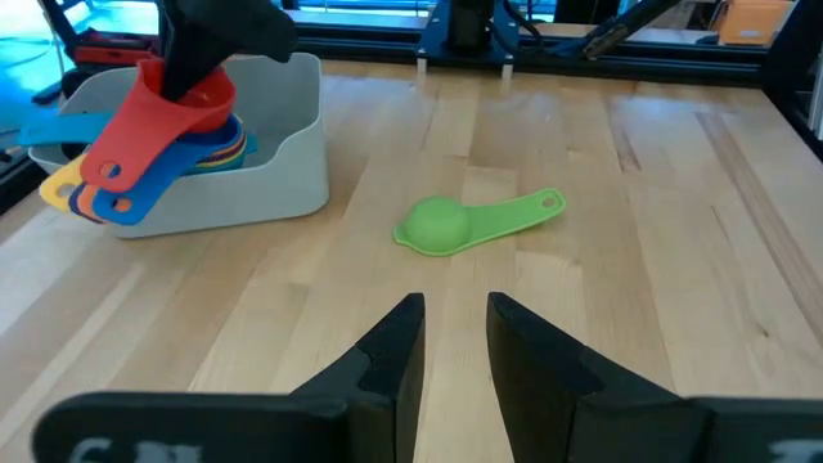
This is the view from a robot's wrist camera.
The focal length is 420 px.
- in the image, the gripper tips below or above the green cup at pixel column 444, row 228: below
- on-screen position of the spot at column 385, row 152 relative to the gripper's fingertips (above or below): above
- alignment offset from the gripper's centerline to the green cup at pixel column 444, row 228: 1.1 cm right / 4.5 cm down
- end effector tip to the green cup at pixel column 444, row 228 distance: 20.4 cm
